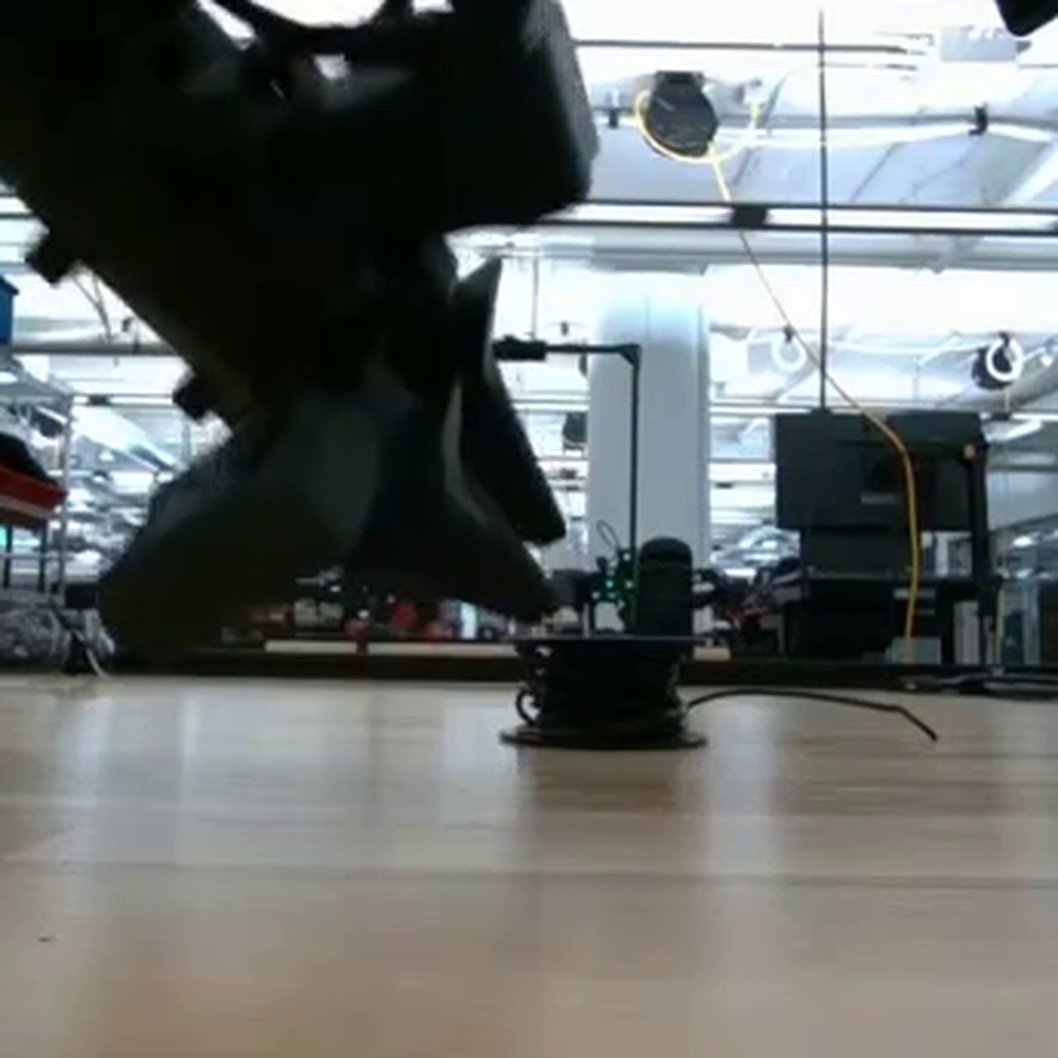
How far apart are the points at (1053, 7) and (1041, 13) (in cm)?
0.6
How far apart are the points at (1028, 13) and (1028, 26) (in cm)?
0.5
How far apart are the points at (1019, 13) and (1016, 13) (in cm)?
0.1
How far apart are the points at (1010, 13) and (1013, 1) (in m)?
0.005
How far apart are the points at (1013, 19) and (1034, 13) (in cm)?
1.8
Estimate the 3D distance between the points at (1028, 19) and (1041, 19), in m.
0.006
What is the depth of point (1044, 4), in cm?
40.0
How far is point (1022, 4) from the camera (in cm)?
42.3
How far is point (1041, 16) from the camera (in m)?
0.405
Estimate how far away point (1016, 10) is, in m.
0.424
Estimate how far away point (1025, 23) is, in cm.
41.6
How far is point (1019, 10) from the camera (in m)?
0.424
